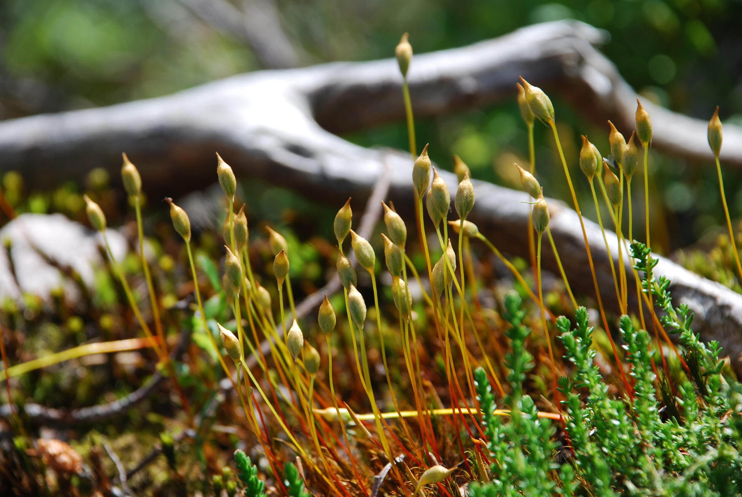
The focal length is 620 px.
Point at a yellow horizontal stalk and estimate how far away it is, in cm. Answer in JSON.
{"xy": [432, 411], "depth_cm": 5.8}
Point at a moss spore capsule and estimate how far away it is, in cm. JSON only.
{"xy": [421, 173], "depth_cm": 5.3}
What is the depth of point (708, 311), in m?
0.07
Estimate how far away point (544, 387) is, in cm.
6.9
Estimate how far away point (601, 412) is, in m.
0.05
